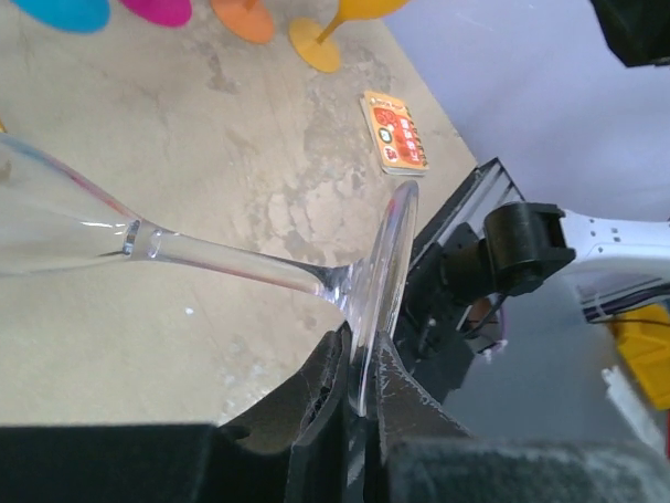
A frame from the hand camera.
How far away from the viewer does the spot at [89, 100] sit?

Depth: 378mm.

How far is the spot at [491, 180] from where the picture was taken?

Maybe 728mm.

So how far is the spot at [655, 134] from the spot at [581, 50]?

roughly 155mm

